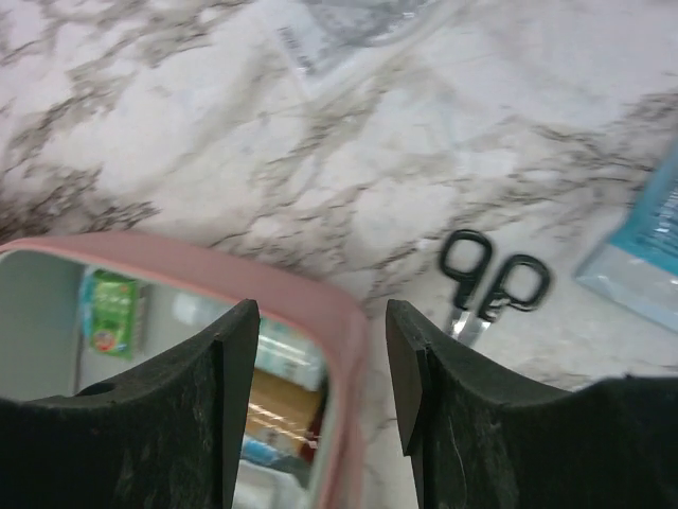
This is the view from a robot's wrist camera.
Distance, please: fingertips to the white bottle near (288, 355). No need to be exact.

9 cm

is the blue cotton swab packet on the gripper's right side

yes

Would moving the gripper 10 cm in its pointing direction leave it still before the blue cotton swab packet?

no

